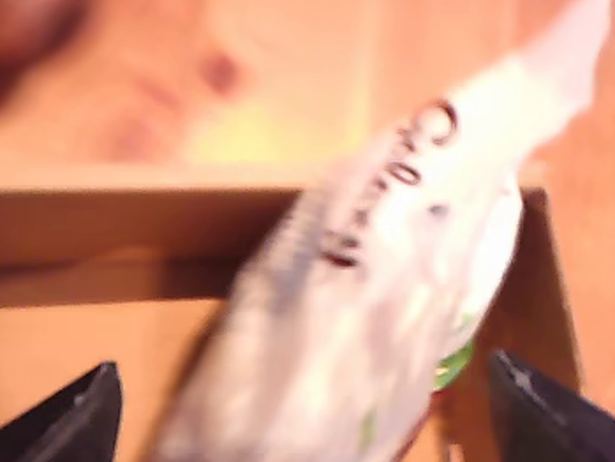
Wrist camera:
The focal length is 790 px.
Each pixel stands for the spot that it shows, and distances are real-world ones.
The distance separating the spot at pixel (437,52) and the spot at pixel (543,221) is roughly 86 millimeters.
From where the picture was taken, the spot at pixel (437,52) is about 238 millimeters away.
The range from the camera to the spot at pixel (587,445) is 100 millimeters.
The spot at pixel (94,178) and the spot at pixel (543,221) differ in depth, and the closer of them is the spot at pixel (94,178).
